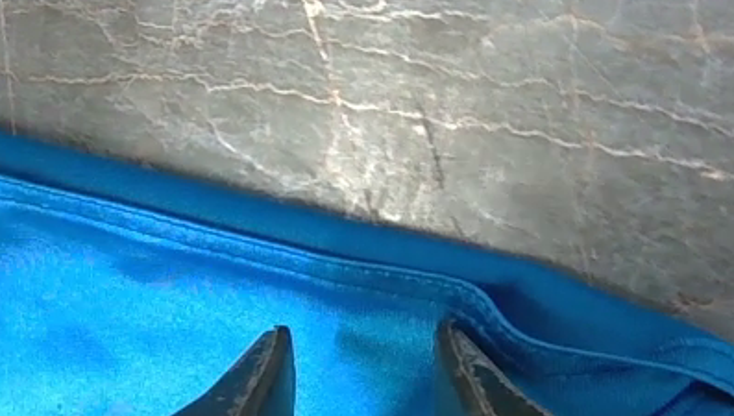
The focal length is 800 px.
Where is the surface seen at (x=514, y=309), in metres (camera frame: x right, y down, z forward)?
(0.027, 0.019, 0.145)

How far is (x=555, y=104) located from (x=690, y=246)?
3.3 cm

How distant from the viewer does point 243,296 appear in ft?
0.56

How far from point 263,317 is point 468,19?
74mm

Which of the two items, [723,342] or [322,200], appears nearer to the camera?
[723,342]

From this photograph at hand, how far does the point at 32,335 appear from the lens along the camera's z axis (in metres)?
0.20

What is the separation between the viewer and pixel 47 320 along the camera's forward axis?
0.20 metres

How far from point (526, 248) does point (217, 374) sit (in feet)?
0.25

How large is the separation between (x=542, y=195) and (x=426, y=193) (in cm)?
2.2

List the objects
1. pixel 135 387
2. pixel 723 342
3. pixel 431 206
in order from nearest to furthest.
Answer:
pixel 723 342 < pixel 431 206 < pixel 135 387

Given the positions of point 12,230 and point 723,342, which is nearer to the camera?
point 723,342

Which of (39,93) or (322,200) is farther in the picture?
(39,93)

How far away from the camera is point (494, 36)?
0.472 feet

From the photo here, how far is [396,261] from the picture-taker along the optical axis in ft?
0.51

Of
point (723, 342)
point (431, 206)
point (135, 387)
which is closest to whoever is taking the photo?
point (723, 342)

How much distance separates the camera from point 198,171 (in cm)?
17.5

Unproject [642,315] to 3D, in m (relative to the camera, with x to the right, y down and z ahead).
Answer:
(0.048, 0.019, 0.137)

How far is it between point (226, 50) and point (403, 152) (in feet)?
0.15

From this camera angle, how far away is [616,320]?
0.14 meters

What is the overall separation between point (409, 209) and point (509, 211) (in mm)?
20

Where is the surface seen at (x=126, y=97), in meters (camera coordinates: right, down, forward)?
(-0.054, -0.025, 0.181)

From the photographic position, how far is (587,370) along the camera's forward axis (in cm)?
13.9

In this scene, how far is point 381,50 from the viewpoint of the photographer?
153 millimetres
